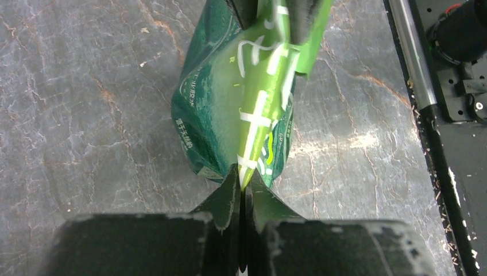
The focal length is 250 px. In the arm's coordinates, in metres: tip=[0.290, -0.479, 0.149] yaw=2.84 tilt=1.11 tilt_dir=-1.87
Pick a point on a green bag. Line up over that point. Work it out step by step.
Green bag: at (232, 107)
Where the gripper would land: (244, 169)
Gap right in the picture ≈ -0.006 m
Gap up in the picture ≈ 0.030 m
Picture right, in the arm's axes = (cos(yaw), sin(yaw)) = (cos(2.84), sin(2.84)) = (-0.955, 0.297)
Picture up, in the arm's axes = (-sin(yaw), cos(yaw)) = (-0.297, -0.955)
Move = gap right × picture right + gap up × picture up = -0.006 × (-0.955, 0.297) + 0.030 × (-0.297, -0.955) = (-0.003, -0.030) m
Goal = tip + move = (0.290, -0.479) + (-0.003, -0.030) = (0.287, -0.509) m
Distance to move = √((-0.003)² + (-0.030)²) = 0.030 m
Lined up before moving (within 0.02 m)? 0.030 ≥ 0.02, so no
